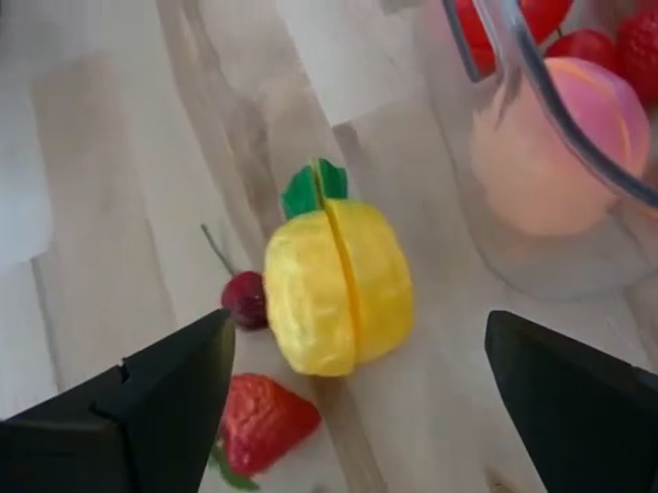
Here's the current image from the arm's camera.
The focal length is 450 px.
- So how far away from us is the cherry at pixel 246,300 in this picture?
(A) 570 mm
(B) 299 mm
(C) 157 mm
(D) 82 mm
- C
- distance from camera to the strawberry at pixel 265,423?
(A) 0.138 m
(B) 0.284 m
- A
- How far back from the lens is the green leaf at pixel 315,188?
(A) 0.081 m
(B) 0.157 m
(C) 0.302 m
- B
